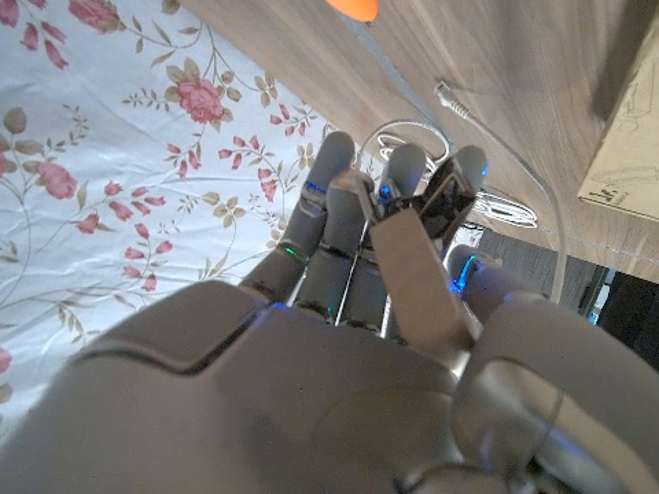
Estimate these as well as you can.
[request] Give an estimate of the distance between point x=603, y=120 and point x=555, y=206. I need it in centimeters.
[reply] 25.4
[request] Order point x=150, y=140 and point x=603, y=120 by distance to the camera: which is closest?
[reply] point x=603, y=120
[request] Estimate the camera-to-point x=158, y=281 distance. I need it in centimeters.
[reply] 52.7
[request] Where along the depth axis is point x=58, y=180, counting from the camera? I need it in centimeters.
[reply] 43.4
